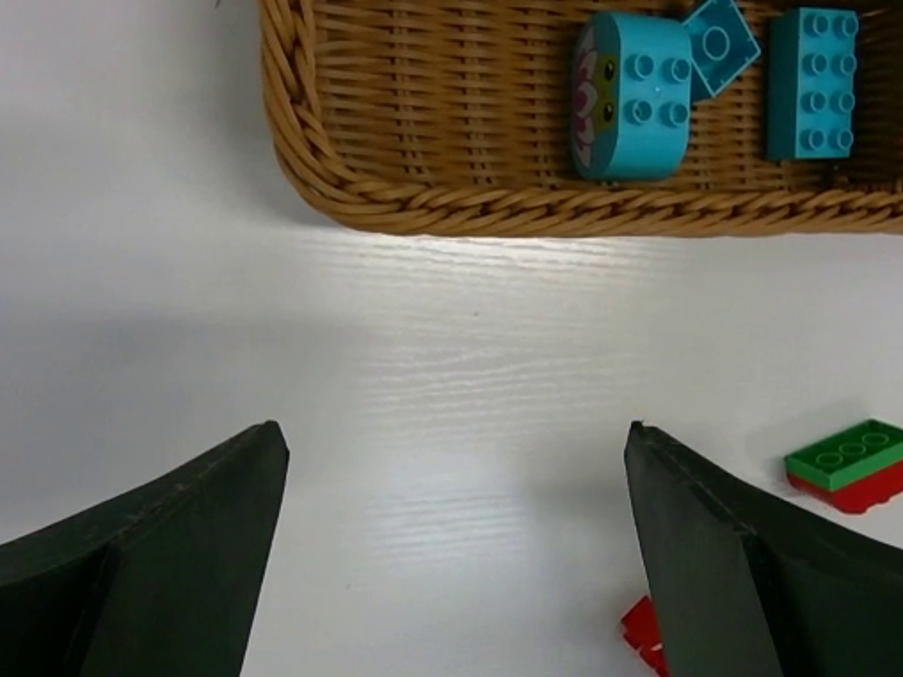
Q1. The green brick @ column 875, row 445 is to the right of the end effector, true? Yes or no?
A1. yes

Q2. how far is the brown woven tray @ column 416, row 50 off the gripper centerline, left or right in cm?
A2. left by 1.8 cm

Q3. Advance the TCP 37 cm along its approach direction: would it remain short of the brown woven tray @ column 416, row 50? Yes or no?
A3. no

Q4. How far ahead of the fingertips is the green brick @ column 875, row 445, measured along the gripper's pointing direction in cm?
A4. 11.7 cm

